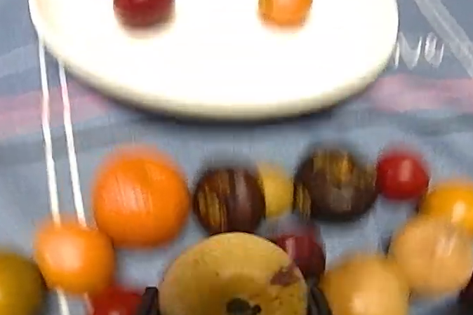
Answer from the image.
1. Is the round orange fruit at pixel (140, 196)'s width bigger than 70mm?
Nope
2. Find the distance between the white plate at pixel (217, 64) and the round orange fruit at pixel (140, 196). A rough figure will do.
115mm
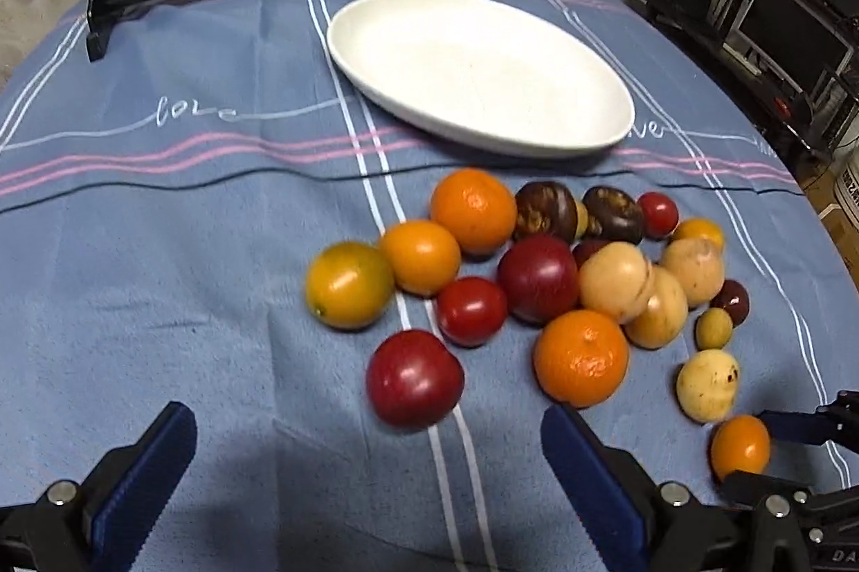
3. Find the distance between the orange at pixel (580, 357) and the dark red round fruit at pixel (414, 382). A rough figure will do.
74mm
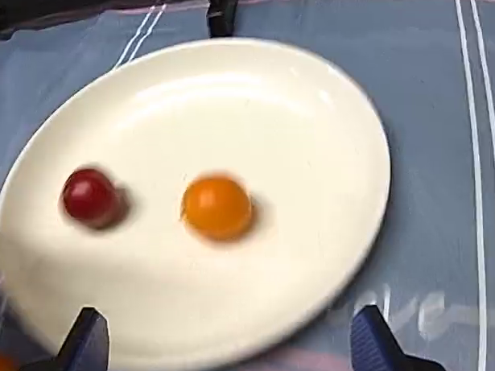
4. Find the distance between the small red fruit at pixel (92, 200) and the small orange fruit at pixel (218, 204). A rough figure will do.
82mm
